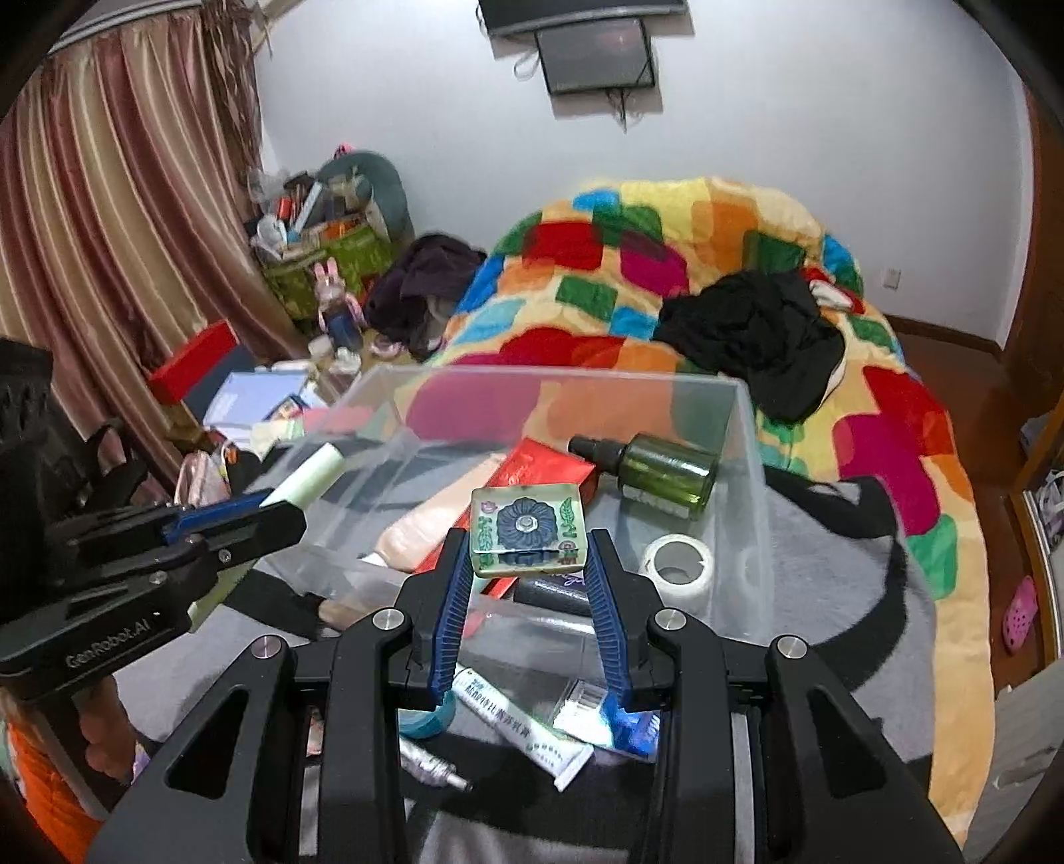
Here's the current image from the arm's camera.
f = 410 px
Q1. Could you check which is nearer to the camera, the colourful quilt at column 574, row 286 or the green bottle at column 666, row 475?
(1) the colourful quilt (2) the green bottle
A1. 2

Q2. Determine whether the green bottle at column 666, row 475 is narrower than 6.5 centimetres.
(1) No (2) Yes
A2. 2

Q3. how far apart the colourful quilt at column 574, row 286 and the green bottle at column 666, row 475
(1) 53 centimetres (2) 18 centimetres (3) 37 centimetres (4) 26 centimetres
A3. 1

